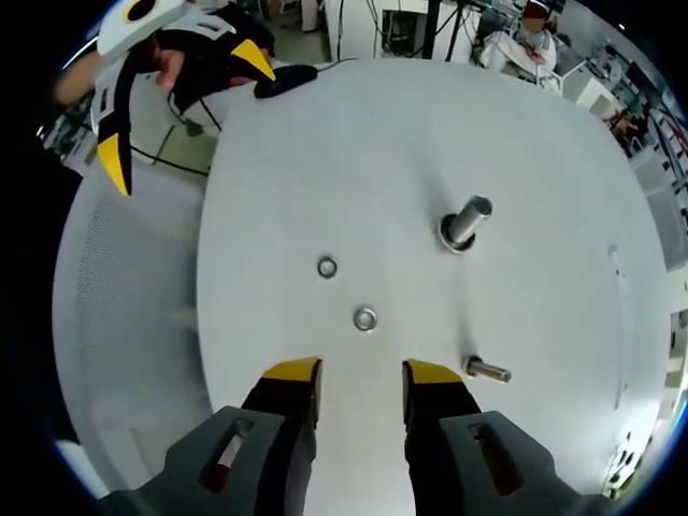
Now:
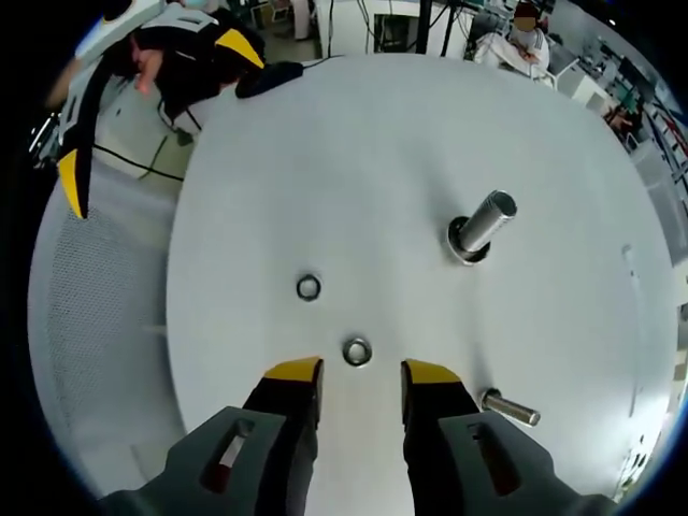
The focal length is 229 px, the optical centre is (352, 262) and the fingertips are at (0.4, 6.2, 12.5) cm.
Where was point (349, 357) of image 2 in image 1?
[359, 323]
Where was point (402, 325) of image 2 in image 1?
[401, 300]
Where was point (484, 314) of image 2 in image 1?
[469, 294]
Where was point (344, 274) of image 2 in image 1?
[355, 258]
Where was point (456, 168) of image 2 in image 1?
[450, 170]
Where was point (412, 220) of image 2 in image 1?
[411, 215]
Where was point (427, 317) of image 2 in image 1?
[421, 295]
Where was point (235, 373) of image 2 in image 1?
[260, 352]
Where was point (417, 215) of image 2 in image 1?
[416, 211]
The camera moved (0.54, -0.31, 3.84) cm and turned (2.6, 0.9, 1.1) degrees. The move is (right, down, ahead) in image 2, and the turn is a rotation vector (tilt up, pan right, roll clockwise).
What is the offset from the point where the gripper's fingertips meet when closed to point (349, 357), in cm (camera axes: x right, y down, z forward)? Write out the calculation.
In image 1: (359, 323)
Lens distortion: too large to triangulate
Depth by eye ≈ 13.9 cm
Right of the camera ≈ -0.2 cm
Down from the camera ≈ 6.2 cm
From the fingertips = (right, down, depth) − fingertips = (-0.2, 6.2, 13.9) − (0.4, 6.2, 12.5) = (-0.6, 0.0, 1.4) cm
Would closing now pinch that exact spot? maybe
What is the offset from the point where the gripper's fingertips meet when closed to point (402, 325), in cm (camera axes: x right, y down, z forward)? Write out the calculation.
In image 1: (401, 300)
Lens distortion: too large to triangulate
Depth by eye ≈ 14.4 cm
Right of the camera ≈ 3.3 cm
Down from the camera ≈ 4.2 cm
From the fingertips = (right, down, depth) − fingertips = (3.3, 4.2, 14.4) − (0.4, 6.2, 12.5) = (2.9, -2.0, 1.9) cm
Would closing now pinch that exact spot? no
